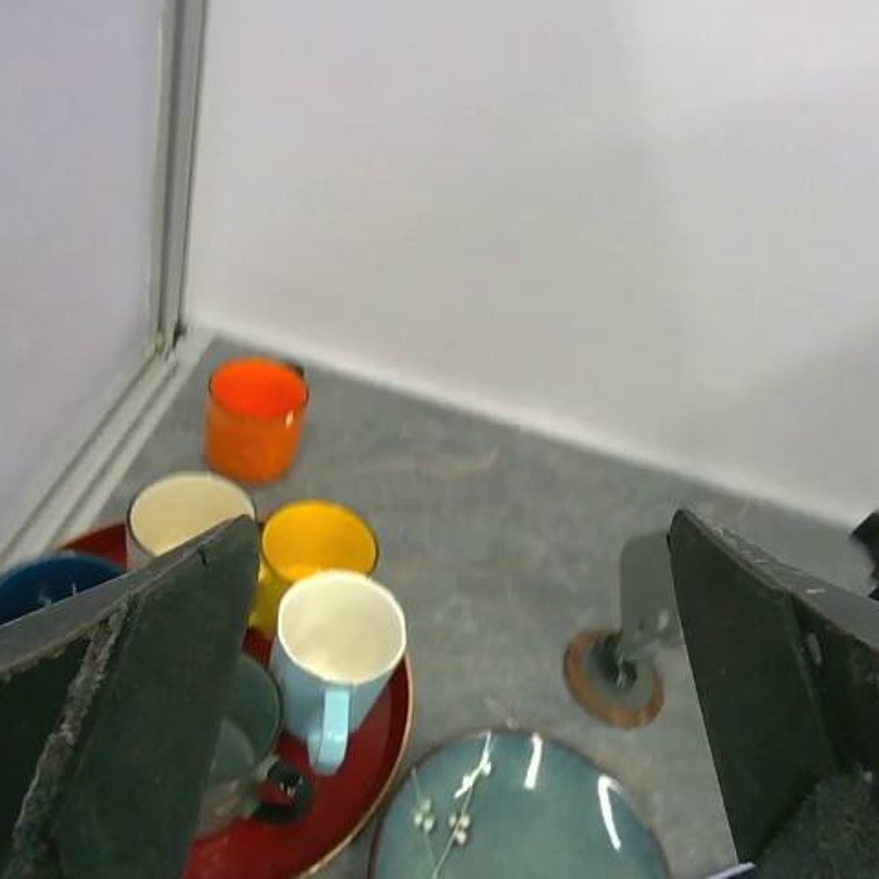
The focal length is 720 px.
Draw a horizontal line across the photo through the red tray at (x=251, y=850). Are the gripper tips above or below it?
above

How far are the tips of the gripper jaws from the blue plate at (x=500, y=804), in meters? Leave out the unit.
0.431

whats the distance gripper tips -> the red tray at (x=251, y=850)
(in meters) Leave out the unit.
0.393

